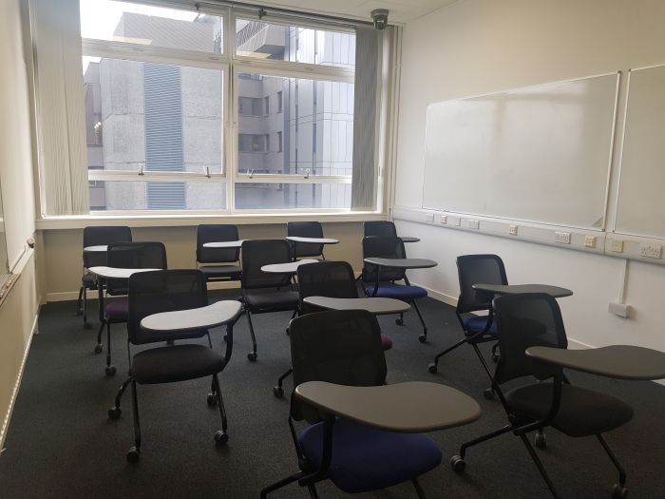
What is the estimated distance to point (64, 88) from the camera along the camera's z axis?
16.8ft

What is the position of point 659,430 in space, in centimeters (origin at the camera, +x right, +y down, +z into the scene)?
(196, 108, 299)

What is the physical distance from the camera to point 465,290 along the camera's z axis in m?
3.63

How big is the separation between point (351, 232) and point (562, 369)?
185 inches

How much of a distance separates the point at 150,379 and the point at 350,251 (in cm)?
443

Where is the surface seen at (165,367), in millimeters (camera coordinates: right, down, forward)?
(-863, 610, 2582)

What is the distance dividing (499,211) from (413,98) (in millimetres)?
2071

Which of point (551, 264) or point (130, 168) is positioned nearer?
point (551, 264)

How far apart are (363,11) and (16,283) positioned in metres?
4.65

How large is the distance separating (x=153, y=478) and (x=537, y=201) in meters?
3.70

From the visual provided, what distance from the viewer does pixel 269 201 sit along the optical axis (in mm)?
6414

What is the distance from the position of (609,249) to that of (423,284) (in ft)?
8.55

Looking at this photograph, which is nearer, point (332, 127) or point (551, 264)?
point (551, 264)

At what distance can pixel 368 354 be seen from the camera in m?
2.15

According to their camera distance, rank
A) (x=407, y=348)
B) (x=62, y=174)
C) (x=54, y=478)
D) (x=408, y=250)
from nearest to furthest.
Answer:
1. (x=54, y=478)
2. (x=407, y=348)
3. (x=62, y=174)
4. (x=408, y=250)

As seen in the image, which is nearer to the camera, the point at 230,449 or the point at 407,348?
the point at 230,449

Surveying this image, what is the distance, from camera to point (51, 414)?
298 centimetres

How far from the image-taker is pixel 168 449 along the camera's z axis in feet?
8.71

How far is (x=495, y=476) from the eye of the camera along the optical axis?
8.16 feet

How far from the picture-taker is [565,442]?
280cm

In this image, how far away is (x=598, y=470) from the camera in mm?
2553

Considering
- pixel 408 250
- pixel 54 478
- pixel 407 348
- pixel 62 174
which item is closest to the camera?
pixel 54 478

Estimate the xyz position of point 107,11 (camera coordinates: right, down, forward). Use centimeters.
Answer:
(-240, -254, 534)
